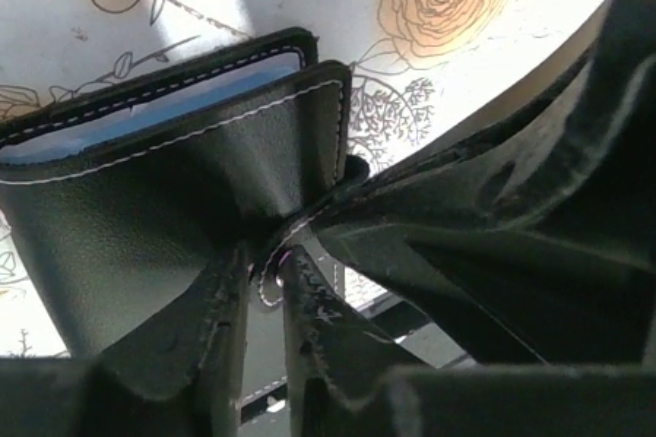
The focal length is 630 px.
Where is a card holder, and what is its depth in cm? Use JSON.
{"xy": [162, 168], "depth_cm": 12.5}
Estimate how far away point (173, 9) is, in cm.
12.3
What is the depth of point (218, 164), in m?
0.131
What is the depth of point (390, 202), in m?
0.120
